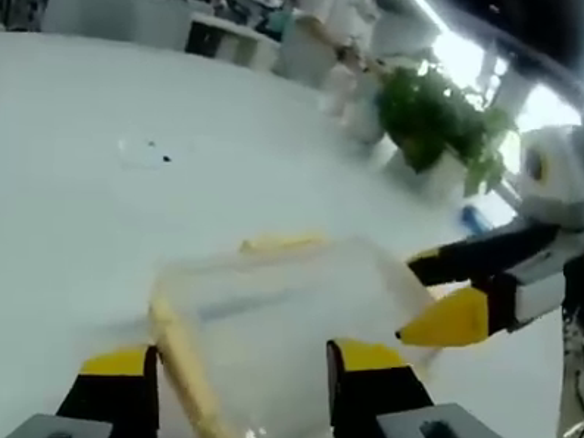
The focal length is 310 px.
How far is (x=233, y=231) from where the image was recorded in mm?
281

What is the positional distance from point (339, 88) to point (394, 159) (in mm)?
248

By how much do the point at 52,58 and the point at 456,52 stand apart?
570.5cm

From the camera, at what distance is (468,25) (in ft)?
12.78

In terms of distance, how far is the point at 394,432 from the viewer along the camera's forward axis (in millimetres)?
56

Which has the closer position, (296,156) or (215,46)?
(296,156)

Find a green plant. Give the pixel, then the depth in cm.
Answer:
(433, 119), 57.2 cm

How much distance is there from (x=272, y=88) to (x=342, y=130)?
0.23 metres

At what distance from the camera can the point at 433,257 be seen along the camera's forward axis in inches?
8.60

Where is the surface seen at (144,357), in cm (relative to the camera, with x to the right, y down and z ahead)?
(-4.6, 4.7, 8.7)

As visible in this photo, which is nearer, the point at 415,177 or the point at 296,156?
the point at 296,156

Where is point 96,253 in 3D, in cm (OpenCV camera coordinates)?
(-13.7, 2.7, 18.9)

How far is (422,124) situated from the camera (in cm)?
59.2

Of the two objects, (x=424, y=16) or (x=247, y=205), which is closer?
(x=247, y=205)

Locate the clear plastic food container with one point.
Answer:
(280, 340)

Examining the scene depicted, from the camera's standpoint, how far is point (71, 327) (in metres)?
0.14

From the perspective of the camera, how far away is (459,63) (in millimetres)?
4256

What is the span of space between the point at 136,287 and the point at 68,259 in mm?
53

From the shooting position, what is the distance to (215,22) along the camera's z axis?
2.47 m
